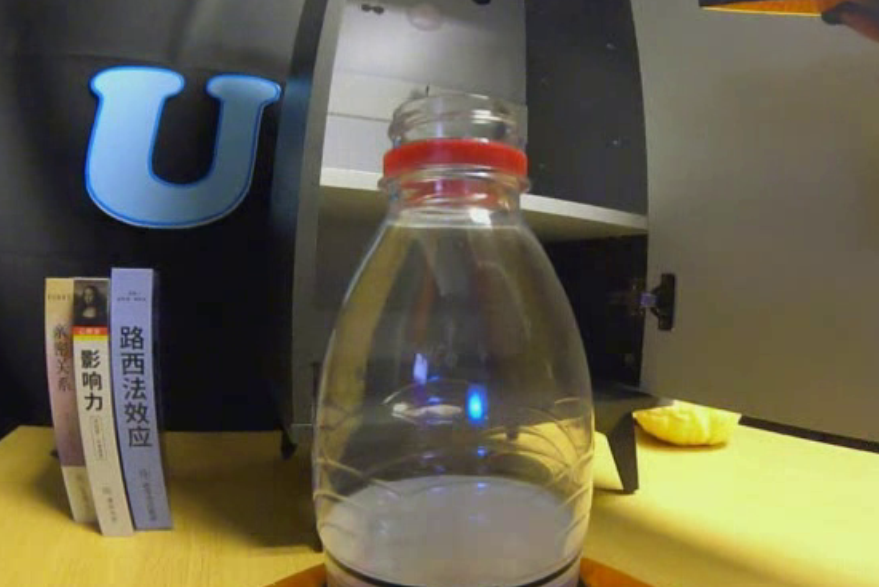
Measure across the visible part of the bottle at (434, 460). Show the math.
Actual size ≈ 5.7 cm
Edges: (312, 457), (590, 465)
Size in pixels = √((590 - 312)² + (465 - 457)²) = 278 px
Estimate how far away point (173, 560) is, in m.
0.335
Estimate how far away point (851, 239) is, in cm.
29.1
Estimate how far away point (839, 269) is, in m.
0.302
